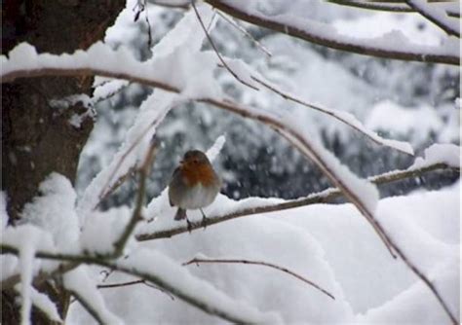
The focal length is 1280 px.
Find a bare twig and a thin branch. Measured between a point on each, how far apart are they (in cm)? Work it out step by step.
Bare twig: pixel (330, 114), depth ≈ 199.5 cm
Thin branch: pixel (291, 204), depth ≈ 198.8 cm
Offset across the image ≈ 15.4 cm
Depth offset = 199.5 - 198.8 = 0.7 cm
Distance = sqrt(offset across the image^2 + depth offset^2) = sqrt(15.4^2 + 0.7^2) = 15.4 cm
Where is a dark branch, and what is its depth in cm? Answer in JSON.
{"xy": [261, 264], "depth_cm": 196.1}
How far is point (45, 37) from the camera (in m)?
2.00
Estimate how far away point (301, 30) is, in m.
1.77
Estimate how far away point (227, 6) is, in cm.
183.6
